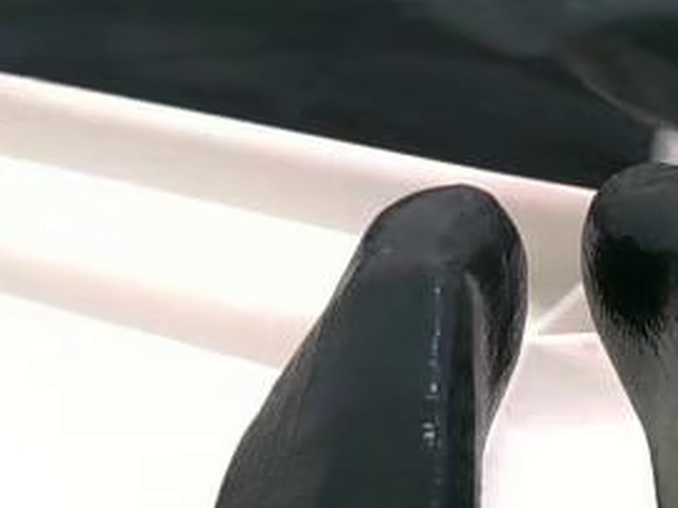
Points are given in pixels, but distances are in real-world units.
How far off is point (x=151, y=326) from point (x=18, y=294)? No need to be exact.
It comes to 4cm.
Which one is more distant from the lens: point (x=241, y=188) or point (x=604, y=41)?
The more distant is point (x=241, y=188).
How far off is point (x=364, y=294) from whoever took this picture? No need to be exact.
I'd say 7cm.
Is point (x=306, y=389) further away from the camera than point (x=218, y=364)?
no
Estimate how far point (x=604, y=41) lies from point (x=241, y=188) in the physical scene. No need to be exact.
About 15cm, straight-line.
